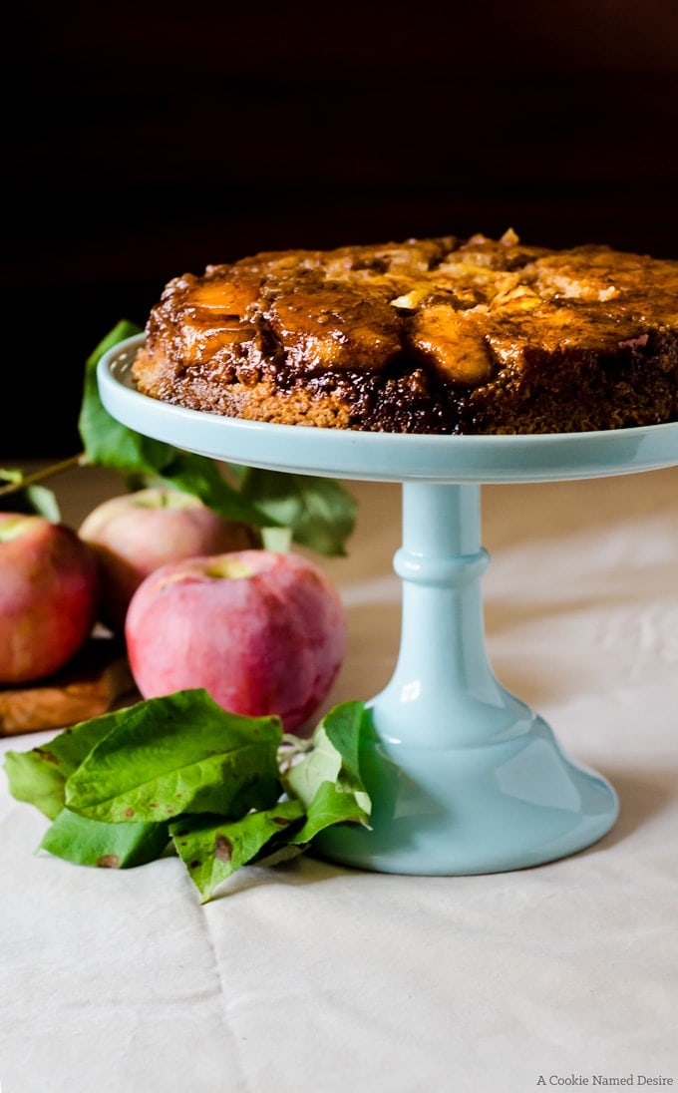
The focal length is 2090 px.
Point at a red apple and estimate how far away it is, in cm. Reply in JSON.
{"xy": [239, 633], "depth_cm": 74.5}
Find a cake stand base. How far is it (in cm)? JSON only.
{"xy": [459, 729], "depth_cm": 69.5}
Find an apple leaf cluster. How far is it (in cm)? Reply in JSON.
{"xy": [206, 480], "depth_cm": 83.1}
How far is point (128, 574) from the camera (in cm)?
83.3
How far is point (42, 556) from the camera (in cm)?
78.5
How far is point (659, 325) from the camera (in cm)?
63.2
